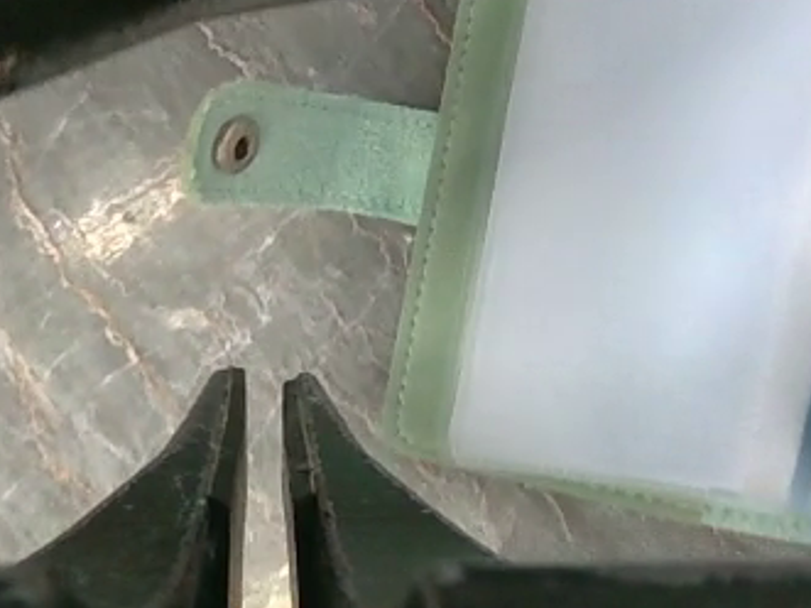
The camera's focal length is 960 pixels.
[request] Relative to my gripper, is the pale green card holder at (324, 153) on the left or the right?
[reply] Right, that's it.
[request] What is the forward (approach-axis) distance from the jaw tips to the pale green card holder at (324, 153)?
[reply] The pale green card holder at (324, 153): 0.057 m.
